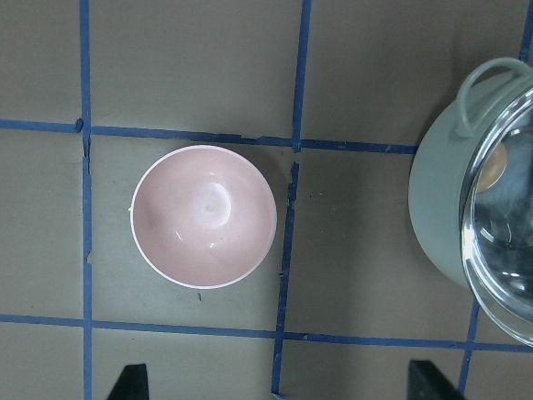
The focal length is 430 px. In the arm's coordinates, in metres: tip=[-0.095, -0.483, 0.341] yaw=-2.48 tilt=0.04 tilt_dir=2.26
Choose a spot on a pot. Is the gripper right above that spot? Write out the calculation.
Pot: pixel (471, 183)
Where the gripper would land: (254, 231)
Gap right in the image ≈ 0.181 m
Gap up in the image ≈ 0.054 m
Image right, in the arm's axes = (cos(yaw), sin(yaw)) = (cos(-2.48), sin(-2.48)) = (-0.789, -0.614)
Image up, in the arm's axes = (-sin(yaw), cos(yaw)) = (0.614, -0.789)
Move = gap right × image right + gap up × image up = 0.181 × (-0.789, -0.614) + 0.054 × (0.614, -0.789) = (-0.110, -0.154) m
New position = tip + move = (-0.095, -0.483) + (-0.110, -0.154) = (-0.205, -0.637) m
Distance to move = √((-0.110)² + (-0.154)²) = 0.189 m
Lined up (within 0.02 m)? 0.189 ≥ 0.02, so no
